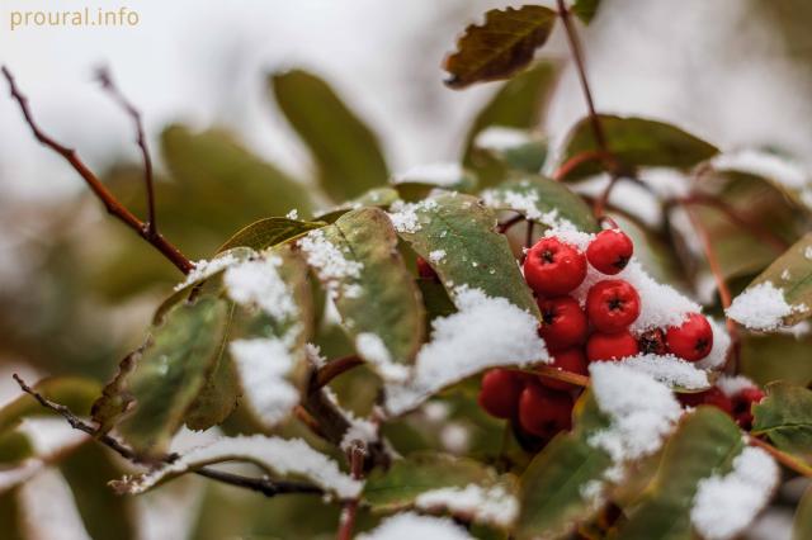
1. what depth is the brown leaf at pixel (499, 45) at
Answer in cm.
18.7
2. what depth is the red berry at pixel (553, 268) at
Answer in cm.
15.4
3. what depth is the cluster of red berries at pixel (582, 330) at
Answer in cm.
15.7
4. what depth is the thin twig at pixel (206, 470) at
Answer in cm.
15.6
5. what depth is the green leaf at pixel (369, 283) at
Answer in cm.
13.8
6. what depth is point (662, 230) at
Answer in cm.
24.1
